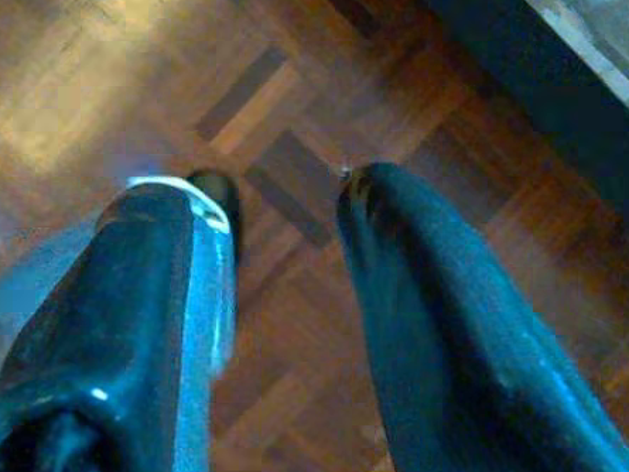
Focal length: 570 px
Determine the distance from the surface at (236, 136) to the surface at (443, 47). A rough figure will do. Somewhere around 257 mm.
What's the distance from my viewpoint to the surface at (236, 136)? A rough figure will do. Around 637 mm.
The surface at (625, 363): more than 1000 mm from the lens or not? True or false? false
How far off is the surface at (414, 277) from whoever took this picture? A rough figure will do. The camera is 69 mm from the surface at (414, 277).
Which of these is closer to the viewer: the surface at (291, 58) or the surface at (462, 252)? It's the surface at (462, 252).
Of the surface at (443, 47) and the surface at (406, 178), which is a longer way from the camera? The surface at (443, 47) lies farther out.
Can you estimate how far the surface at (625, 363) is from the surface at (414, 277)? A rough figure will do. Close to 836 mm.
